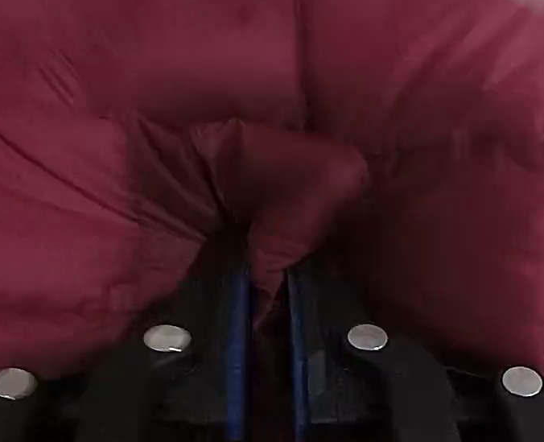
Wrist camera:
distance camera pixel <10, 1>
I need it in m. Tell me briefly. From the viewpoint of this photo, pixel <10, 1> is 0.150 m away.
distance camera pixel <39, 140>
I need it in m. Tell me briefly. From the viewpoint of this photo, pixel <39, 140> is 0.143 m away.
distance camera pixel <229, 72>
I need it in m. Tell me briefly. From the viewpoint of this photo, pixel <229, 72> is 0.138 m away.
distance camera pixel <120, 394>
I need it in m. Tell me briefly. From the viewpoint of this photo, pixel <120, 394> is 0.068 m away.
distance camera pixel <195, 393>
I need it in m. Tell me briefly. From the viewpoint of this photo, pixel <195, 393> is 0.074 m away.
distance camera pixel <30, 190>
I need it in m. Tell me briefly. From the viewpoint of this photo, pixel <30, 190> is 0.141 m away.
